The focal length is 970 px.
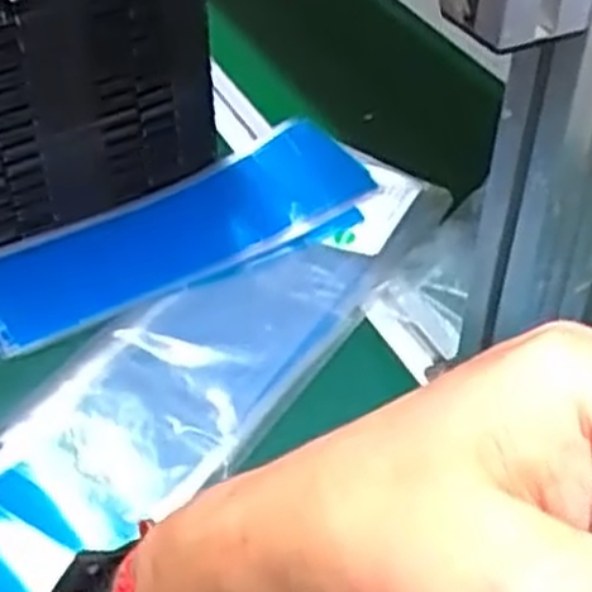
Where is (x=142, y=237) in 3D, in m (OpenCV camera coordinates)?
(-0.105, -0.040, 0.657)

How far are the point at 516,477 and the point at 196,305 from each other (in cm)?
42.7

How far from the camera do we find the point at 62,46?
1.898ft

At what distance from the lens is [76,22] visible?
572 mm

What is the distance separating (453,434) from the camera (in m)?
0.20

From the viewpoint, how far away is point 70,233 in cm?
64.9

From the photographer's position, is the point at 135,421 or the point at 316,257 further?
the point at 316,257

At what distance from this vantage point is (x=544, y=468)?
0.630 ft

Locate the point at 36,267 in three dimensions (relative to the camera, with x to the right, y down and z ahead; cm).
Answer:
(-17.4, -1.9, 64.2)

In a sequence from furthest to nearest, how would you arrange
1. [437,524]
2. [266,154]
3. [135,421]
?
1. [266,154]
2. [135,421]
3. [437,524]

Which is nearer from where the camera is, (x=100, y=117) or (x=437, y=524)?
(x=437, y=524)

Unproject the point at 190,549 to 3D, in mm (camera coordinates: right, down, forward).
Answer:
(-25, 61, 233)

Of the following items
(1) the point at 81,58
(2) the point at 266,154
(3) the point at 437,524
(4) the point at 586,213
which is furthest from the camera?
(2) the point at 266,154

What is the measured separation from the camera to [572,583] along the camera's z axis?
18.3cm

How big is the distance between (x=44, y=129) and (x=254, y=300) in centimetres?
17.4

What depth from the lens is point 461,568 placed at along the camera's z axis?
18.3 centimetres

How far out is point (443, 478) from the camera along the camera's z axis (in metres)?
0.19

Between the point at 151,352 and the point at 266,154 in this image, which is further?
the point at 266,154

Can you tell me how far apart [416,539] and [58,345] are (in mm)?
419

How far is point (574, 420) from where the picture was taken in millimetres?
191

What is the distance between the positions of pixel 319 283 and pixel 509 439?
1.399 feet

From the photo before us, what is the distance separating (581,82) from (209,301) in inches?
11.58

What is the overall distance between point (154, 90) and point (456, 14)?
1.038ft
